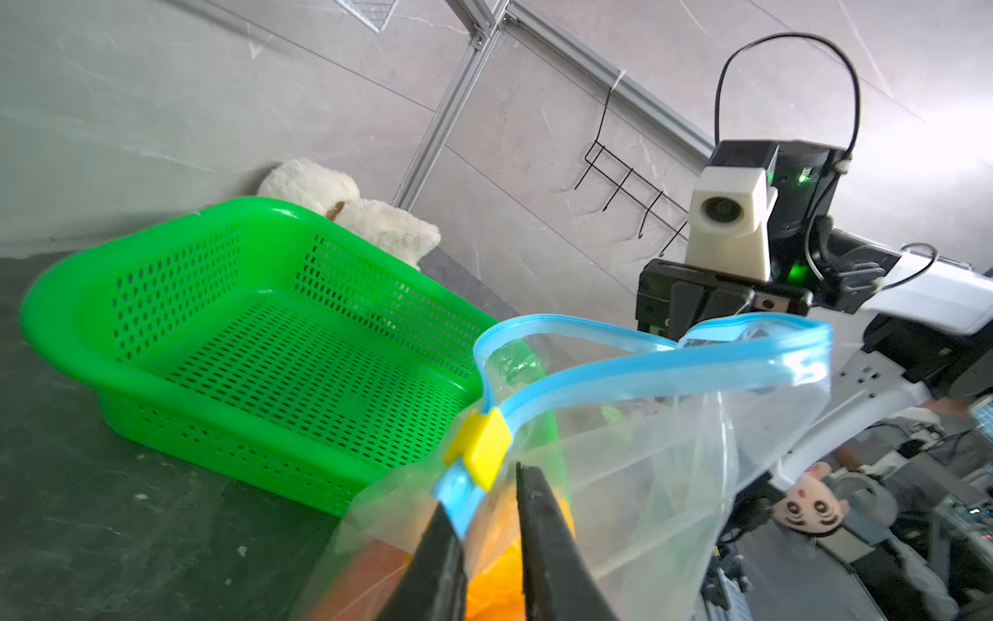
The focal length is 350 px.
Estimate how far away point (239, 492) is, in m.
0.24
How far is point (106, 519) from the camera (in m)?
0.20
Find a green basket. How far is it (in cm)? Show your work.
Position in the image: (270, 352)
Edges: (207, 467), (304, 209)
Size in the image = √((304 − 207)² + (467 − 209)²) = 276 px
Physical size ≈ 24.4 cm
Distance = focal length × physical size ÷ size in the image = 350 × 24.4 ÷ 276 = 30.9 cm
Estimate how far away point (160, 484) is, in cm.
22.4
